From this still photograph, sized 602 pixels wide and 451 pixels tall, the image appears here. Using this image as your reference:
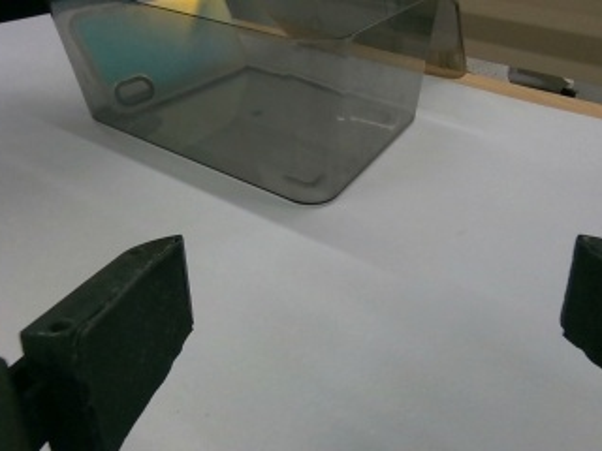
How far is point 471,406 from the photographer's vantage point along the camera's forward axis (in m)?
0.154

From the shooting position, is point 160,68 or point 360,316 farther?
point 160,68

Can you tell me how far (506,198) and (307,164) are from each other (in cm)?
13.3

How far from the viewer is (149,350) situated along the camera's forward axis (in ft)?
0.258

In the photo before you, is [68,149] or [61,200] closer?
[61,200]

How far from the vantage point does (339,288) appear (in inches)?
7.94

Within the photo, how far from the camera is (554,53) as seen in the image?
1.159 meters

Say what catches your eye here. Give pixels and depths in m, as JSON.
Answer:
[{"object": "box", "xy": [253, 104], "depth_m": 0.227}]

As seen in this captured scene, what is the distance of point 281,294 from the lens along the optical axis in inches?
7.88

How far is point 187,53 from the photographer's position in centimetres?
23.4

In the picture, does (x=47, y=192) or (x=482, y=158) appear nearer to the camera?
(x=47, y=192)

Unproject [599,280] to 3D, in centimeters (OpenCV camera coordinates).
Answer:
(6.0, 1.1, 7.7)

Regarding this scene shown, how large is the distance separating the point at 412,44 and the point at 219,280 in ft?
0.641

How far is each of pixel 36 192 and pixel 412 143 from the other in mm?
255

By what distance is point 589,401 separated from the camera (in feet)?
0.503

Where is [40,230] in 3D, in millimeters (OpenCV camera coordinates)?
(-143, 3, 239)

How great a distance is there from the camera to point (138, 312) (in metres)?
0.075

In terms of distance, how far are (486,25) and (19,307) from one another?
1.416 m
